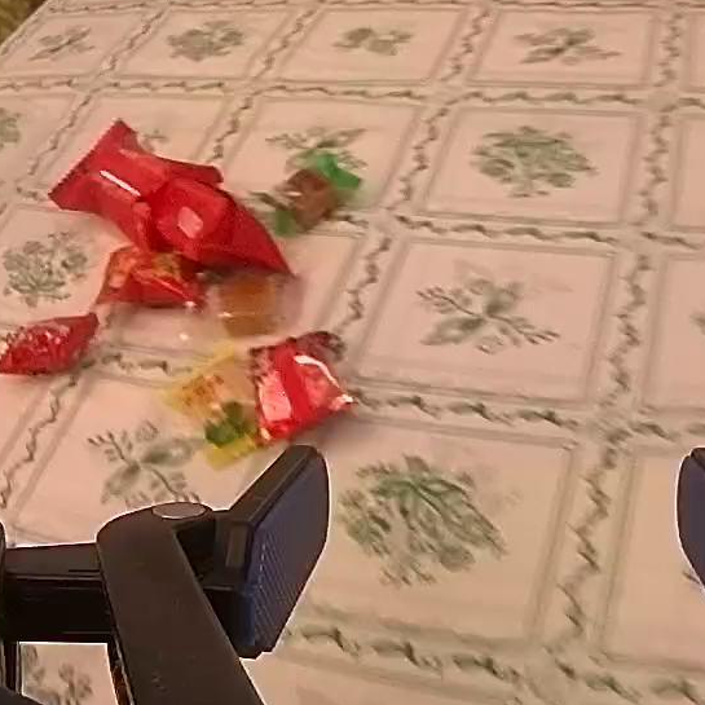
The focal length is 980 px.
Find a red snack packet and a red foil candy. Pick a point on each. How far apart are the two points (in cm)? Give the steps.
Red snack packet: at (39, 348), depth ≈ 34.1 cm
Red foil candy: at (298, 390), depth ≈ 31.5 cm
Difference across the image ≈ 10.9 cm
Depth difference = 34.1 - 31.5 = 2.6 cm
Distance = √(difference across the image² + depth difference²) = √(10.9² + 2.6²) = 11.2 cm
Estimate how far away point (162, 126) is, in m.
0.468
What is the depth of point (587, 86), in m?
0.447
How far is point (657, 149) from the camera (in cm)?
41.0
